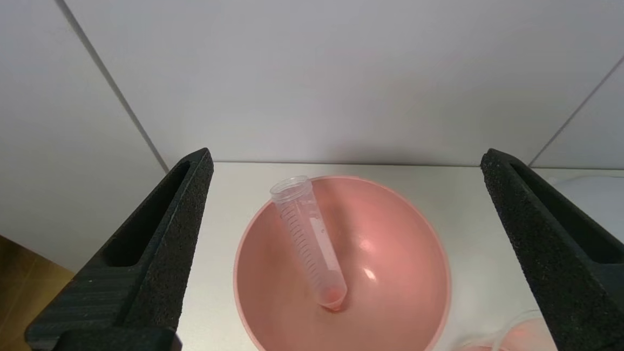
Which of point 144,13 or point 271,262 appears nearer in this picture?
point 144,13

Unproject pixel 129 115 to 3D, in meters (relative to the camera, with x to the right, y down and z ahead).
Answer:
(-0.167, -0.055, 0.321)

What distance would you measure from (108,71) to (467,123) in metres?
0.311

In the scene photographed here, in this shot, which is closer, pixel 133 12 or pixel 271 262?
pixel 133 12

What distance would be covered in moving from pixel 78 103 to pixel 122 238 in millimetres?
288

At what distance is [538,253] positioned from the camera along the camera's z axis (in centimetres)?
8.8

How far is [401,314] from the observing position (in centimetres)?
26.5

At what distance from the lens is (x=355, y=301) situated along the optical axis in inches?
11.70

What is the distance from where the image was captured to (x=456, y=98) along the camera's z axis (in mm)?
294

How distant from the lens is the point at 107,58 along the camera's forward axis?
26.5 centimetres

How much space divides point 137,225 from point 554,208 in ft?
0.354

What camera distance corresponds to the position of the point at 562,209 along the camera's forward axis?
0.089 m

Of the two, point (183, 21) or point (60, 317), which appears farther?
point (183, 21)

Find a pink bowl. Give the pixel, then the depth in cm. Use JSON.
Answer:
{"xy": [399, 281], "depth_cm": 28.4}

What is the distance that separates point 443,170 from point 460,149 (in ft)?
0.096

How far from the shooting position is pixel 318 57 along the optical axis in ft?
0.858

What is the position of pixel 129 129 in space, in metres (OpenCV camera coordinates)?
(-0.176, -0.044, 0.338)

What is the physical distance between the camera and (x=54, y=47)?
10.11 inches
